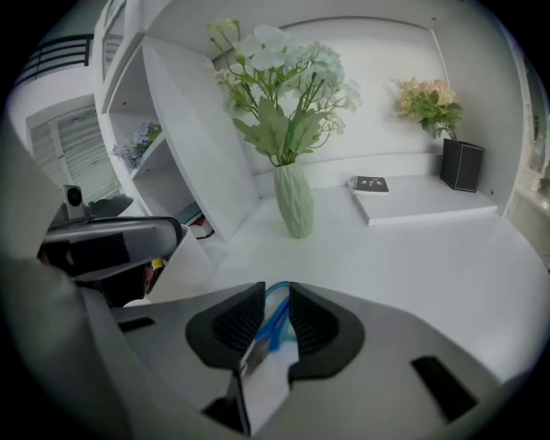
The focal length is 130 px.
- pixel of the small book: 371,185
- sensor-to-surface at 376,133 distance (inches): 10.3
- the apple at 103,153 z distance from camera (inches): not in this picture
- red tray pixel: not in the image
